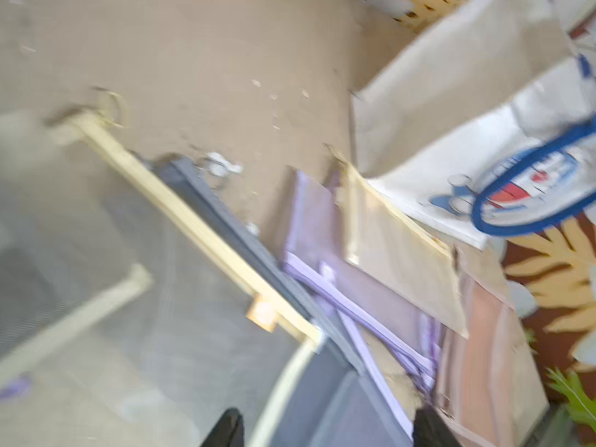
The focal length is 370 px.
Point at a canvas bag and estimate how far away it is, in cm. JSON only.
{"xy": [490, 150], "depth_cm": 39.5}
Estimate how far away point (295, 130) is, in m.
0.399
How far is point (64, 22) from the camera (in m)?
0.262
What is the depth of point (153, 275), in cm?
24.7
